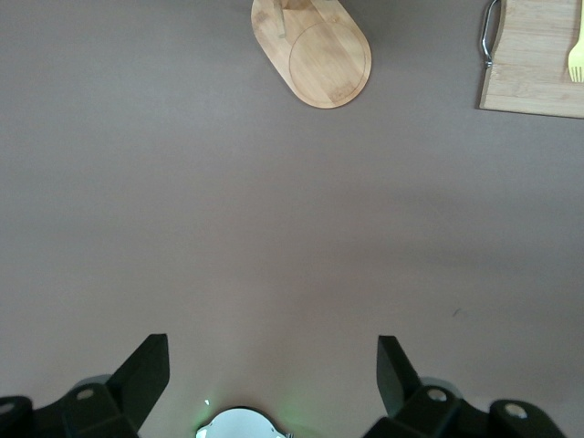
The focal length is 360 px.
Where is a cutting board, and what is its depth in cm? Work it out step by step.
Location: (311, 38)
Edge pixels: (276, 68), (350, 16)
Size in pixels = √((350 - 276)² + (68 - 16)²) = 90 px
Actual size ≈ 13.6 cm
Depth = focal length × actual size / size in pixels = 360 × 13.6 / 90 = 54.4 cm
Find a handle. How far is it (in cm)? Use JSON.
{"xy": [489, 55], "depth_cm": 54.0}
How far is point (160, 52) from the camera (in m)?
0.567
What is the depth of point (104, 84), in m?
0.581
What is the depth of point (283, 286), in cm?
65.1
